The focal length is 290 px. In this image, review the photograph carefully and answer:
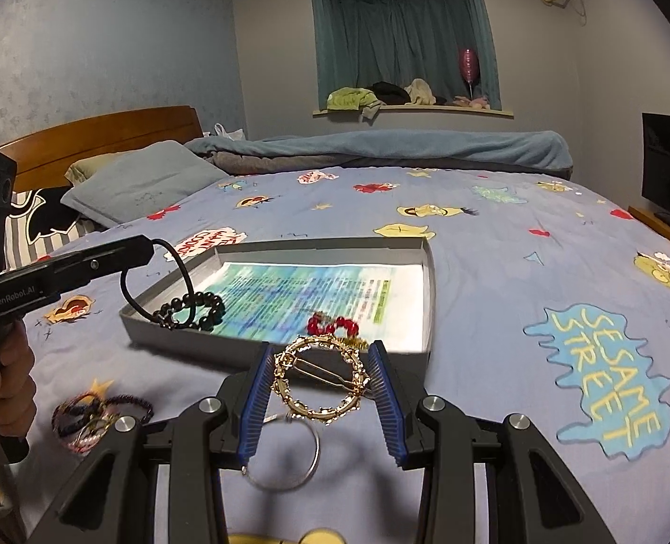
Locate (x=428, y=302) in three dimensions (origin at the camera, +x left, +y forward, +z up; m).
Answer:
(-0.075, 0.224, -0.024)

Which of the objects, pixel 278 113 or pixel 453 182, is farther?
pixel 278 113

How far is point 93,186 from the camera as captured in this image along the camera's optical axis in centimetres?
74.9

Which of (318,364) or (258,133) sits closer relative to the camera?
(318,364)

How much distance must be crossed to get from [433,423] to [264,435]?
12.0 centimetres

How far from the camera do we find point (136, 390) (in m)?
0.19

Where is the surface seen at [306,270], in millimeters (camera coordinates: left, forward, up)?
(34, 352, 2)

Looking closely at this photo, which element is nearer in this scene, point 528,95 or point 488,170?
point 488,170

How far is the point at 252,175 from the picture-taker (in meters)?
1.23

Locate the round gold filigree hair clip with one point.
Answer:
(320, 380)

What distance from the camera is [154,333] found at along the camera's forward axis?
22.1 cm

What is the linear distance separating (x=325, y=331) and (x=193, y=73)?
2.25 m

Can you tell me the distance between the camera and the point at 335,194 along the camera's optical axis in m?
0.73

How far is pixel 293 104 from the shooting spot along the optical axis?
214.9 cm

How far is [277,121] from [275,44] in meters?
0.75

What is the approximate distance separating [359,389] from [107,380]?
244mm

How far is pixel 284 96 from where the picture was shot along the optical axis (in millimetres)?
2125

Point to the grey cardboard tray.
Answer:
[429,272]

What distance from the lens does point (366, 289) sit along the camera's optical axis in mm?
297
